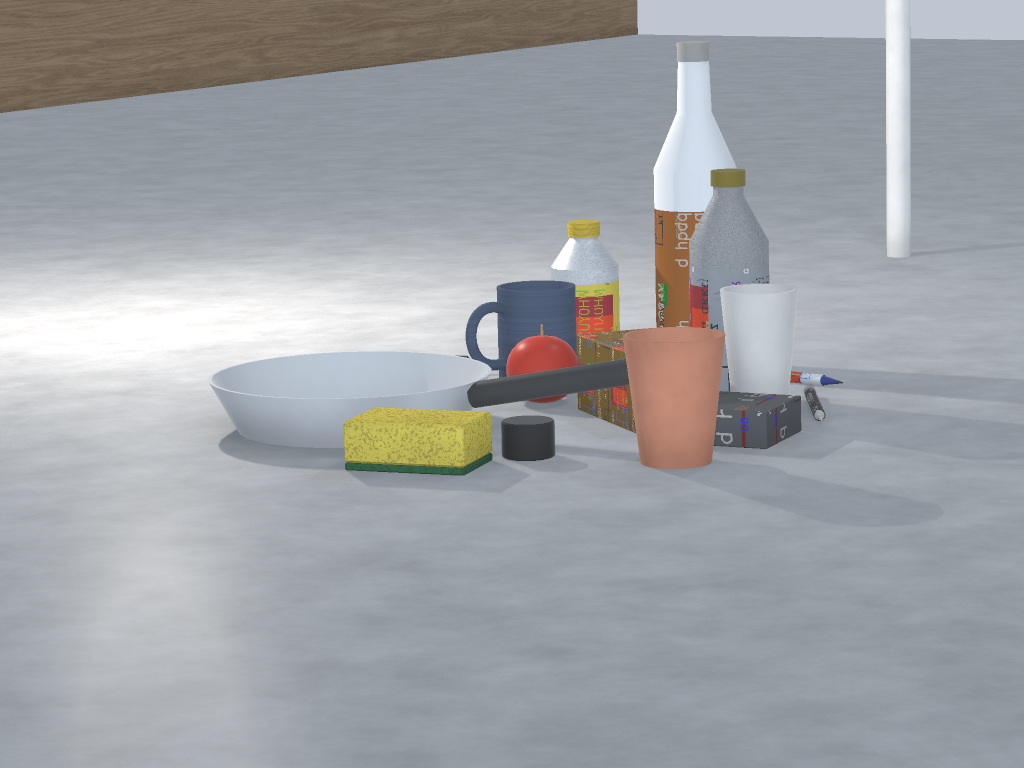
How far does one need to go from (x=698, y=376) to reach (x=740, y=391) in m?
0.21

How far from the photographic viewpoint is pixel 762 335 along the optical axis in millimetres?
2603

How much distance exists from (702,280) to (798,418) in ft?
0.58

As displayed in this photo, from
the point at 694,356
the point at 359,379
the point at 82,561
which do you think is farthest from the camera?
the point at 359,379

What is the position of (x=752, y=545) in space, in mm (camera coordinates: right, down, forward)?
(167, 112, 2165)

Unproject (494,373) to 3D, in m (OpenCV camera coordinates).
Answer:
(-0.016, -0.010, 2.894)

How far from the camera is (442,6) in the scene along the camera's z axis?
7142mm

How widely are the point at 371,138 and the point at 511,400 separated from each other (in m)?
2.72

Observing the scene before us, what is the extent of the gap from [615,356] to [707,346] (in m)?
0.21

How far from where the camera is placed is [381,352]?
9.034ft

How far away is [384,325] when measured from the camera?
320.0cm

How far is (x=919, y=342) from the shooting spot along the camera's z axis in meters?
3.01

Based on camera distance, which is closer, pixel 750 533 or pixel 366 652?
pixel 366 652

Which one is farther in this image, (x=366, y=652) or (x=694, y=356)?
(x=694, y=356)

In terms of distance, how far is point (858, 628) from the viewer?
1.93 metres

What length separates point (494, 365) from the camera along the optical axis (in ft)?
9.21

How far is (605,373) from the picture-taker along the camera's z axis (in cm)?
252.7
